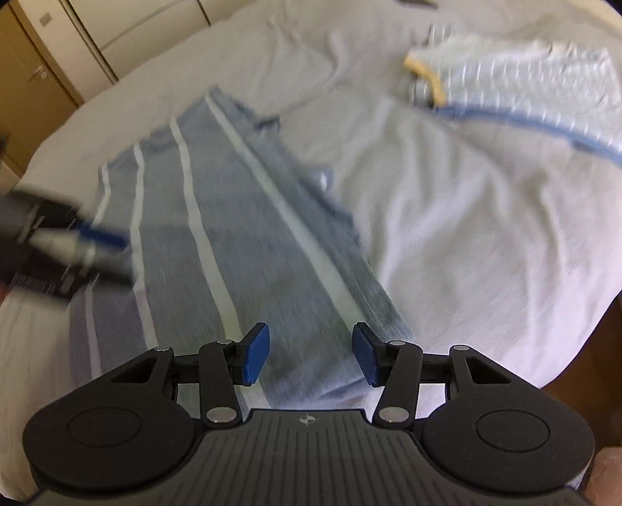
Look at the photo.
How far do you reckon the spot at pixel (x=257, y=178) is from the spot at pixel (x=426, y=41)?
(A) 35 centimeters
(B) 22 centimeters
(A)
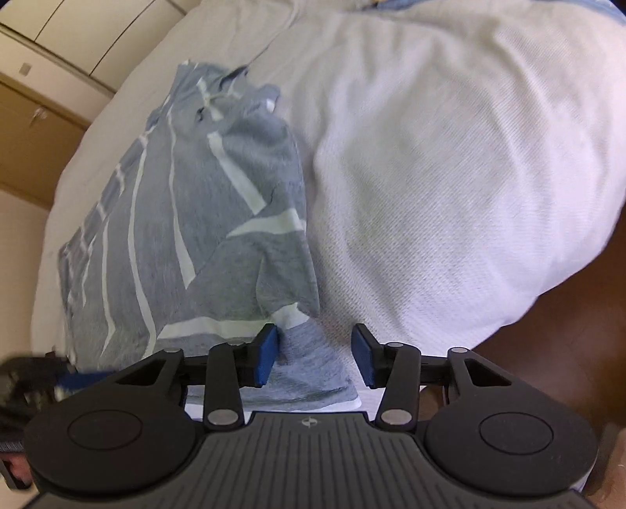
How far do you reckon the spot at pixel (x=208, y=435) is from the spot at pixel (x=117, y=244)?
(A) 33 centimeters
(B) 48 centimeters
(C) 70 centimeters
(A)
